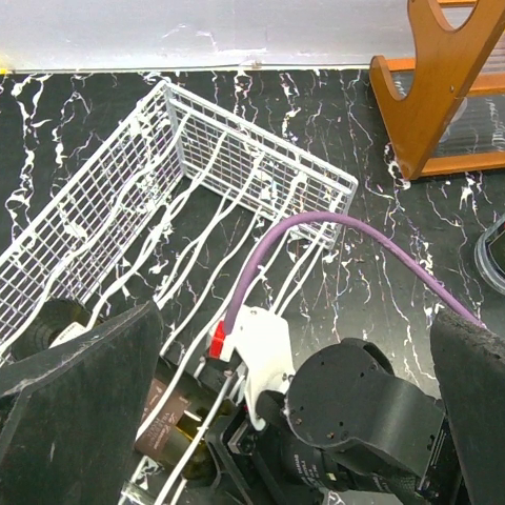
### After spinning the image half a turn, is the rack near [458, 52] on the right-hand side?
No.

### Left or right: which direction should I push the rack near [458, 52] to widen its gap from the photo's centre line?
Right.

